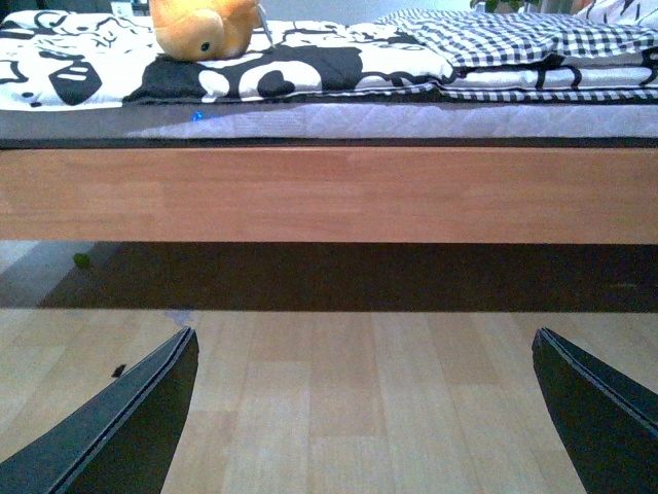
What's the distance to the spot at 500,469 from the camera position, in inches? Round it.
24 in.
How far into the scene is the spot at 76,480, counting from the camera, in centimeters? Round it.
6 cm.
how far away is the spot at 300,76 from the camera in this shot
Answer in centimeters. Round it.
63 cm.
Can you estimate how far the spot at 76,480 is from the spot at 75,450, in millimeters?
4 mm.
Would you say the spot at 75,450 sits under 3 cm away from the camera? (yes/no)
No.
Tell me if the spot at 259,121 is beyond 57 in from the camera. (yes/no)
No.
